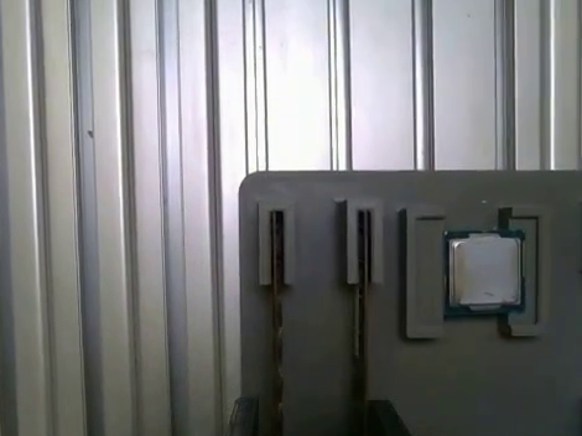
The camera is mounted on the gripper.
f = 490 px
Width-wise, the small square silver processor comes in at 33 mm.
